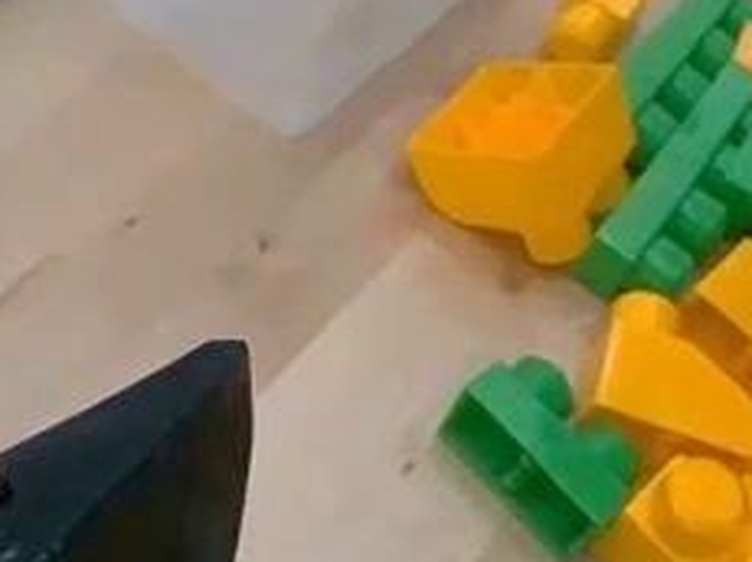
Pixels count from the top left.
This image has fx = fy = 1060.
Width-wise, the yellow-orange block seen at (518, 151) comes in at 0.077 m.
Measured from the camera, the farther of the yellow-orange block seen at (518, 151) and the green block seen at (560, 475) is the yellow-orange block.
